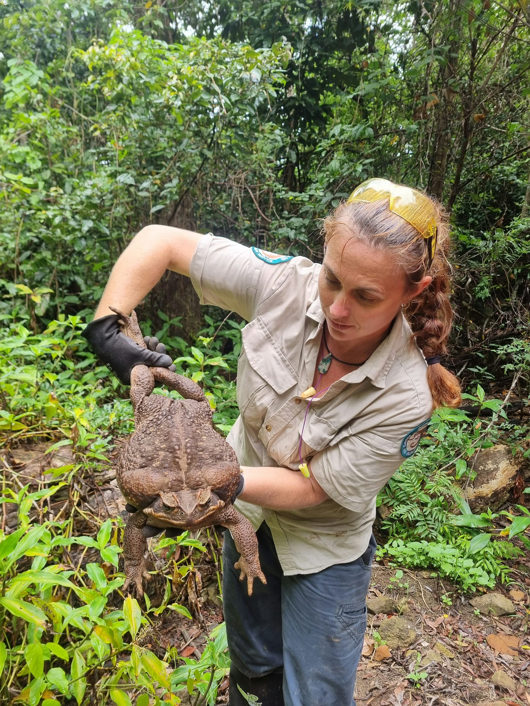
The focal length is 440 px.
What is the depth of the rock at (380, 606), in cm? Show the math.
Endpoints: (366, 605), (394, 605)
Actual size: about 22.7 cm
Size in pixels = 394 - 366 = 28 px
Depth = focal length * actual size / size in pixels = 440 * 22.7 / 28 = 356.7 cm
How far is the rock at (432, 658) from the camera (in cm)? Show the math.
Endpoints: (419, 663), (441, 657)
Actual size: about 16.8 cm
Size in pixels = sqrt((441 - 419)^2 + (663 - 657)^2) = 23 px
Depth = focal length * actual size / size in pixels = 440 * 16.8 / 23 = 321.4 cm
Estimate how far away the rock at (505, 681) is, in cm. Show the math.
Endpoints: (493, 673), (515, 690)
Actual size: about 19.2 cm
Size in pixels = sqrt((515 - 493)^2 + (690 - 673)^2) = 28 px
Depth = focal length * actual size / size in pixels = 440 * 19.2 / 28 = 301.7 cm
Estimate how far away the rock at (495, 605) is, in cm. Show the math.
Endpoints: (473, 606), (511, 601)
Actual size: about 31.2 cm
Size in pixels = sqrt((511 - 473)^2 + (606 - 601)^2) = 38 px
Depth = focal length * actual size / size in pixels = 440 * 31.2 / 38 = 361.3 cm
